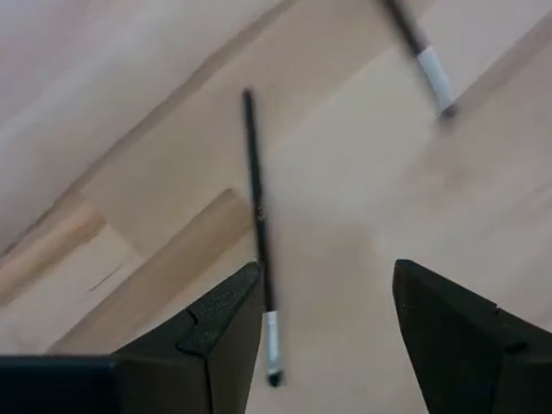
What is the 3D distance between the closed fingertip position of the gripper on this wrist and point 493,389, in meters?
0.06

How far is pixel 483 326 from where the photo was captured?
0.209 ft

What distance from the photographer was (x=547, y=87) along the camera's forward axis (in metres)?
0.19

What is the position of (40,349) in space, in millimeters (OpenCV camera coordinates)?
(-105, 63, 169)

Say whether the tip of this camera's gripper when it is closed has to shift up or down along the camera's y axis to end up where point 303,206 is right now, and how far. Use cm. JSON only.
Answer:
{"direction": "up", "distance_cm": 2.0}

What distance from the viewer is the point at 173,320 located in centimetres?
7.2

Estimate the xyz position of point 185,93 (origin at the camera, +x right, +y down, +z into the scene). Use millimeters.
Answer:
(-41, -52, 174)

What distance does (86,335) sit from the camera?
0.17 m

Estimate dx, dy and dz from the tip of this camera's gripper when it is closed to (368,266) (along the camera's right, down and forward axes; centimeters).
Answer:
(2.9, 0.9, 7.2)

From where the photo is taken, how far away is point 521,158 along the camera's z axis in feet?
0.61

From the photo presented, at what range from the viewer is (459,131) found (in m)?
0.18

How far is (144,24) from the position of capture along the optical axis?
17.3 centimetres

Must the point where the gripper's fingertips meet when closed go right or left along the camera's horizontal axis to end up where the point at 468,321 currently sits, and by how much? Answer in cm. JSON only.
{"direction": "right", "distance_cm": 1.9}

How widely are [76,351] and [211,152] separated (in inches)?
4.26

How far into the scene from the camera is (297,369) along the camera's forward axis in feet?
0.58

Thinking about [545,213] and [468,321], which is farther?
[545,213]

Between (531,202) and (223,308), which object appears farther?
(531,202)

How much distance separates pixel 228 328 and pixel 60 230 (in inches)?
5.23

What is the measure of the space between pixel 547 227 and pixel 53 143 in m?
0.25

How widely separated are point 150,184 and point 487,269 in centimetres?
17.2

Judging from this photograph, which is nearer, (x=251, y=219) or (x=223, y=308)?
(x=223, y=308)

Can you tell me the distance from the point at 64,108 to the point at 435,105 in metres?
0.17

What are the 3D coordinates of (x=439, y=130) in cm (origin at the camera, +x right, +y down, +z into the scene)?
(8.3, -3.9, 18.3)

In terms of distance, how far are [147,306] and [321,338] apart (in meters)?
0.08

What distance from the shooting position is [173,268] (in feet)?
0.57
